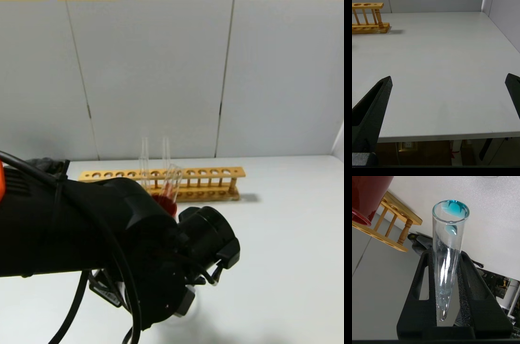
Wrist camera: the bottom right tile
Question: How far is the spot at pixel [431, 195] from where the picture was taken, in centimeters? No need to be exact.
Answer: Maybe 23 centimeters.

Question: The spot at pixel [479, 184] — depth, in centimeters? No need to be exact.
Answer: The depth is 16 centimeters.

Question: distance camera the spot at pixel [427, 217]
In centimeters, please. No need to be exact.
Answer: 33 centimeters.

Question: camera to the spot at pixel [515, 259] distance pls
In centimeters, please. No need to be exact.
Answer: Roughly 35 centimeters.

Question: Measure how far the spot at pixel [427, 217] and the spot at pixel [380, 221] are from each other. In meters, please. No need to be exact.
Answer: About 0.11 meters, straight-line.

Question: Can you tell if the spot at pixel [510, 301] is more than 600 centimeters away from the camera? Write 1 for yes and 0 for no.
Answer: 0

